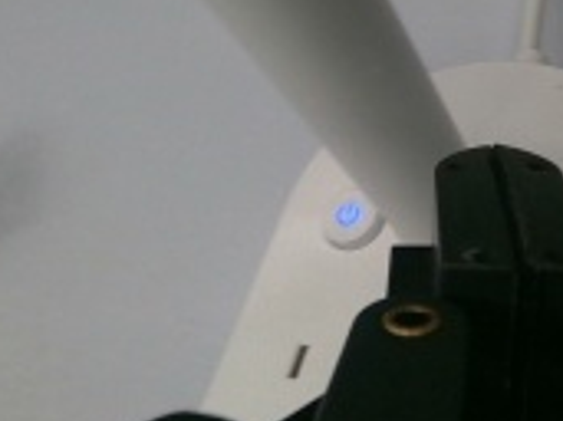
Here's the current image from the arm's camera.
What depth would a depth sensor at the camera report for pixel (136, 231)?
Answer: Pixel (136, 231) appears at a camera distance of 0.256m.
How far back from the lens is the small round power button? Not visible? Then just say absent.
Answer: Measured from the camera, the small round power button is 0.176m away.
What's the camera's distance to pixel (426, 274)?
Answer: Looking through the camera, pixel (426, 274) is about 0.084m away.
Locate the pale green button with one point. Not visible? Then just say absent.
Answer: absent
